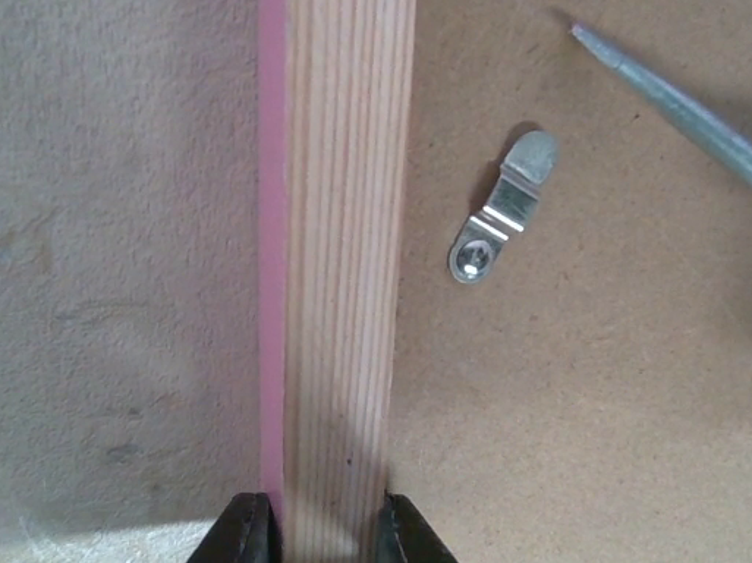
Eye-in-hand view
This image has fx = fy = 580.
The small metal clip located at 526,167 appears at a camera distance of 3.3 inches.
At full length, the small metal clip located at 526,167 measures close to 1.0 inches.
